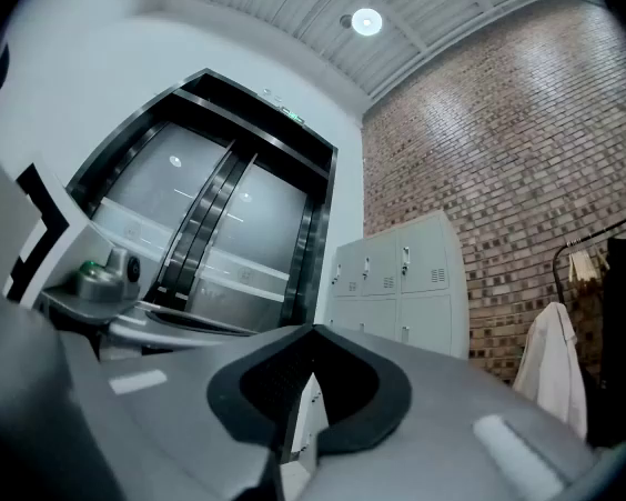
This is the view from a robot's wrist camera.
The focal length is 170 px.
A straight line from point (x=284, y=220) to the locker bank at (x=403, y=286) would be 114.7 cm long.
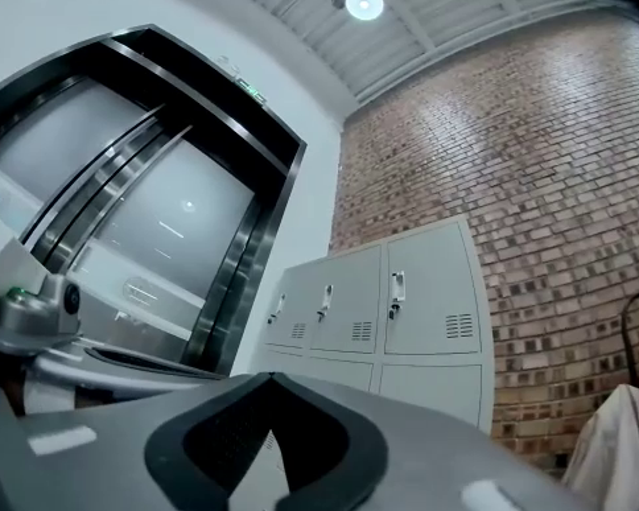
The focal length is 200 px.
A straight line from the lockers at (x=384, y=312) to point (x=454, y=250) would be 29.6 cm long.
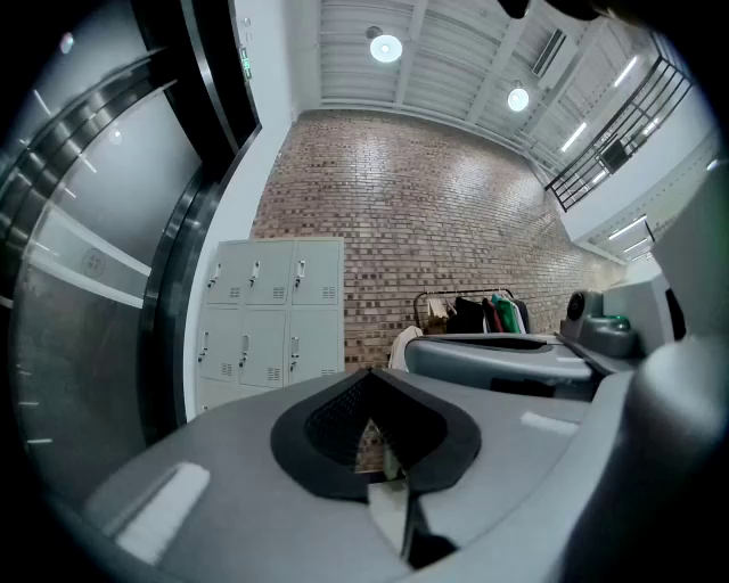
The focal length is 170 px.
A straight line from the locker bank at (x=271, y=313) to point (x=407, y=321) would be 99.8 cm long.
